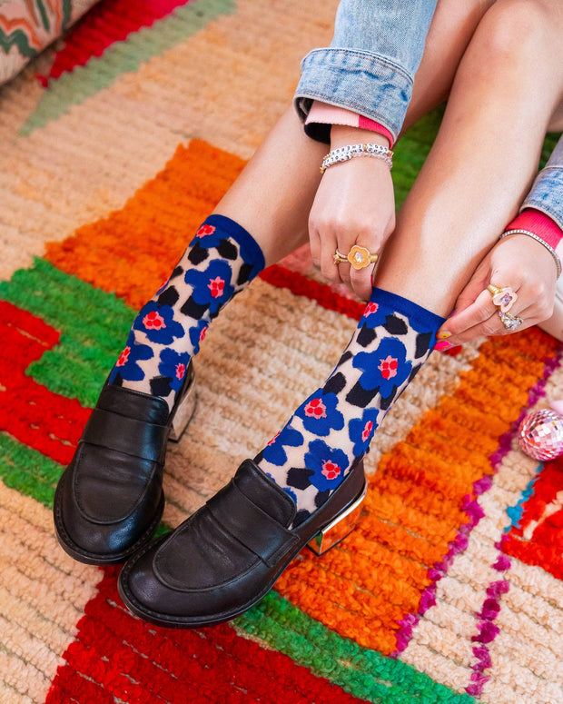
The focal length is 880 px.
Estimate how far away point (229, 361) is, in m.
1.051
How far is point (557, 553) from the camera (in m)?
0.937
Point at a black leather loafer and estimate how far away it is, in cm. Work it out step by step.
Pixel: (228, 550)
Opposite edges: (130, 609), (362, 470)
Size in the image = √((362 - 130)² + (609 - 470)²) = 270 px
Real size ≈ 25.7 cm
Distance = focal length × real size / size in the image = 880 × 25.7 / 270 = 83.8 cm
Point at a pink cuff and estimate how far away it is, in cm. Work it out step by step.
Pixel: (344, 119)
Opposite edges: (311, 109), (392, 135)
Size in the image = √((392 - 311)² + (135 - 109)²) = 85 px
Real size ≈ 8.2 cm
Distance = focal length × real size / size in the image = 880 × 8.2 / 85 = 84.9 cm
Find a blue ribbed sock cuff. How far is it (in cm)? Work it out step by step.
Pixel: (408, 310)
Opposite edges: (372, 292), (439, 326)
Size in the image = √((439 - 372)² + (326 - 292)²) = 75 px
Real size ≈ 7.3 cm
Distance = focal length × real size / size in the image = 880 × 7.3 / 75 = 85.7 cm
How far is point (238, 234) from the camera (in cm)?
92.6
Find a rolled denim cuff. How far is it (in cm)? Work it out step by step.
Pixel: (355, 85)
Opposite edges: (301, 73), (409, 97)
Size in the image = √((409 - 301)² + (97 - 73)²) = 111 px
Real size ≈ 10.5 cm
Distance = focal length × real size / size in the image = 880 × 10.5 / 111 = 83.2 cm
